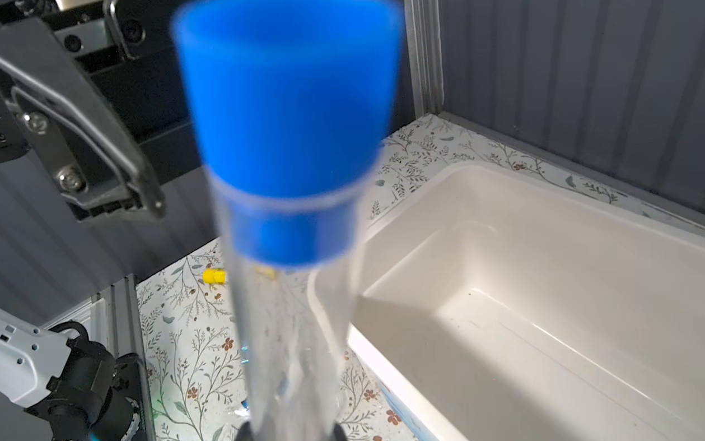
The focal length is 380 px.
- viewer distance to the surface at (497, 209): 433mm
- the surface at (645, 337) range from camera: 376mm
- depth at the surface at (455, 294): 514mm
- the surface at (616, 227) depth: 348mm
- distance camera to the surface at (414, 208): 412mm
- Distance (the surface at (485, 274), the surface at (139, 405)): 492mm
